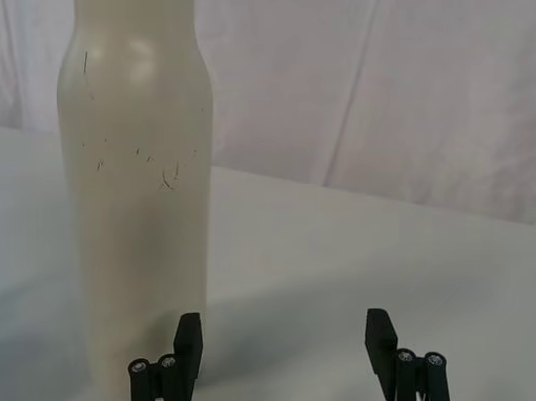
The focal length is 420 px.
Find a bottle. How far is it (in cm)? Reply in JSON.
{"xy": [135, 109], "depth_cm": 15.7}
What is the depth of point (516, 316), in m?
0.317
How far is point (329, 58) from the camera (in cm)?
50.9
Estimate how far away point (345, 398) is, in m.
0.236
